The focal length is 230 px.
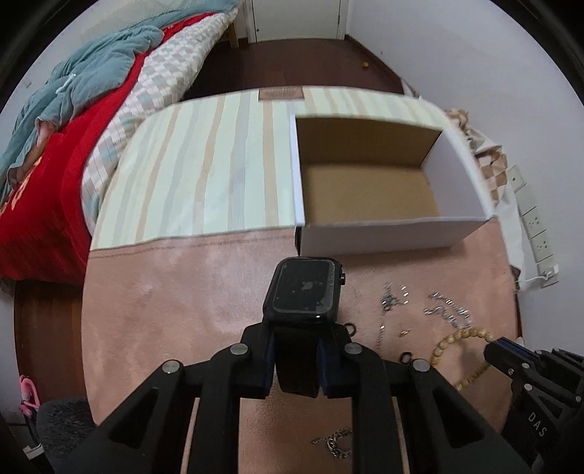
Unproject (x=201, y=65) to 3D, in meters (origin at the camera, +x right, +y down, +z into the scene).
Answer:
(-0.295, -0.582, 0.491)

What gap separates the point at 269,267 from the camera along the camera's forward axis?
0.684 feet

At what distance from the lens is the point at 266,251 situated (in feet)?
0.702

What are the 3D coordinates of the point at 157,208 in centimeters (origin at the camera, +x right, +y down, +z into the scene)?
(-16.7, -4.8, 23.4)

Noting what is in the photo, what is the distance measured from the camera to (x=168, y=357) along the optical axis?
17.5cm

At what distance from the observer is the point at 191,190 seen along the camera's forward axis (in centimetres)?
24.1

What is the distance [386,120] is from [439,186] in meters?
0.102

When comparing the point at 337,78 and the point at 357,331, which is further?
the point at 337,78

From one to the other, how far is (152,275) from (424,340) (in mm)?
288

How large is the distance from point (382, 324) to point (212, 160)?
269 mm

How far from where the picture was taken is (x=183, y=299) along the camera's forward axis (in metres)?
0.197

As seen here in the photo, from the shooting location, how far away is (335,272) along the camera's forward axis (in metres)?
0.104

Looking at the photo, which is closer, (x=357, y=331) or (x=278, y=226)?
(x=357, y=331)

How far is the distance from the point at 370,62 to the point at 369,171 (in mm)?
1765

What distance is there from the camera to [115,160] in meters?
0.263

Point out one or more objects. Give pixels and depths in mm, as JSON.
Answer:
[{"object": "black watch", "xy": [304, 290], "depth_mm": 98}, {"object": "pink mat", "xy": [175, 292], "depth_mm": 199}, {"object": "open cardboard box", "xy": [394, 237], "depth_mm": 176}]

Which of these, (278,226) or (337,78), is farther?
(337,78)

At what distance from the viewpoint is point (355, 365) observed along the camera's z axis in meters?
0.070
